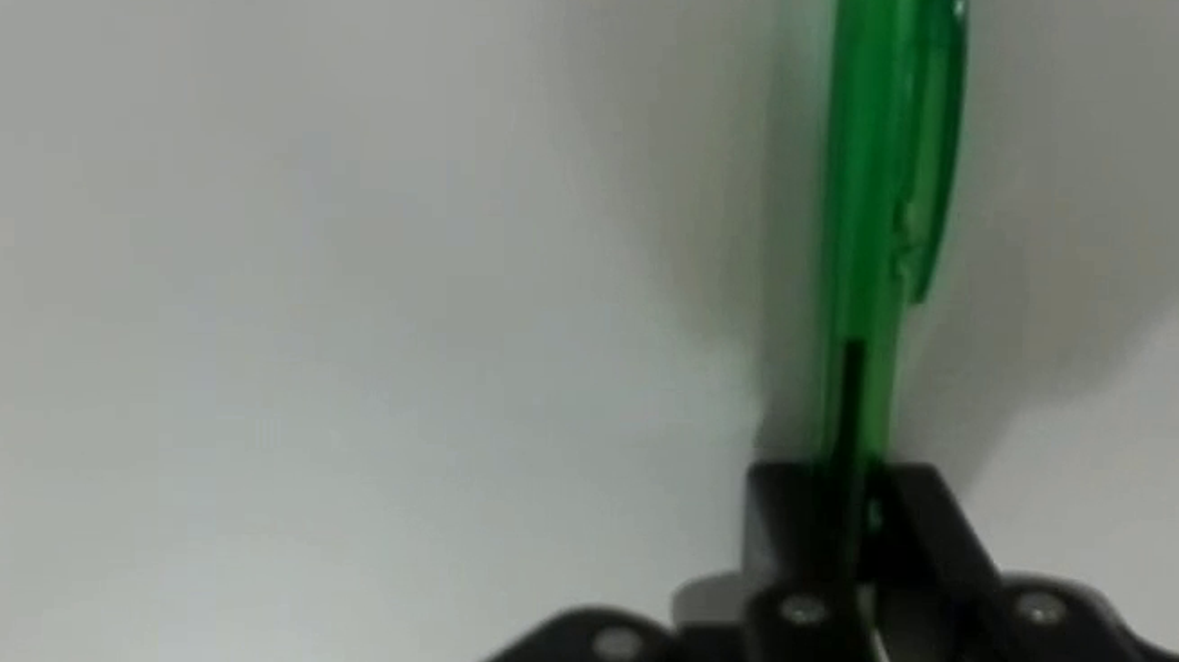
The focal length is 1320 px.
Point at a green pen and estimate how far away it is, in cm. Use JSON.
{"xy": [899, 38], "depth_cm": 14.2}
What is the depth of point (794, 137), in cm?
15.4
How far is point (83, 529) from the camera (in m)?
0.17
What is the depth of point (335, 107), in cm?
15.2
